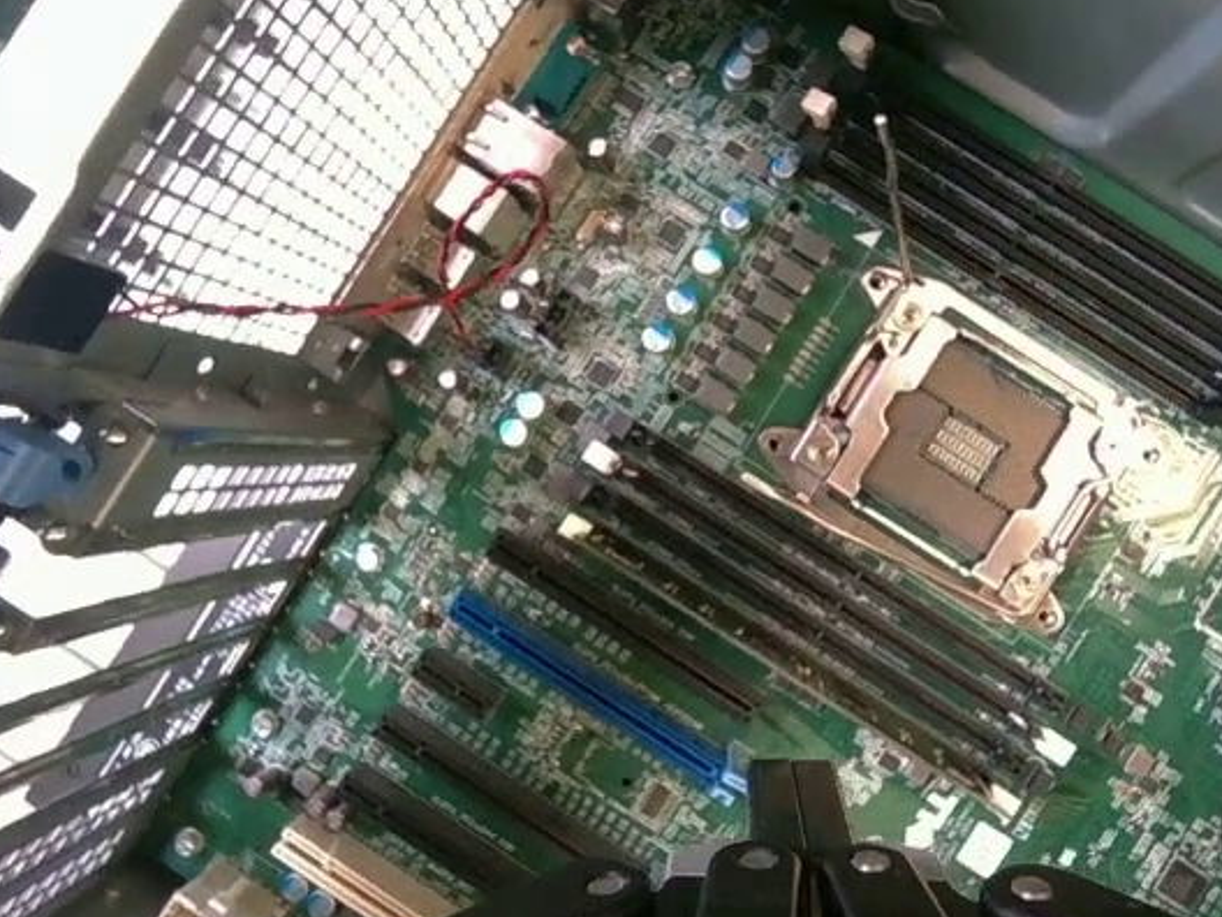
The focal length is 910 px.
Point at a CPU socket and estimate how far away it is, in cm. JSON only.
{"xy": [963, 450], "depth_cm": 26.5}
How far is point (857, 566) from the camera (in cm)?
26.1
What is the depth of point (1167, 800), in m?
0.26
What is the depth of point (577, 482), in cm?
25.0
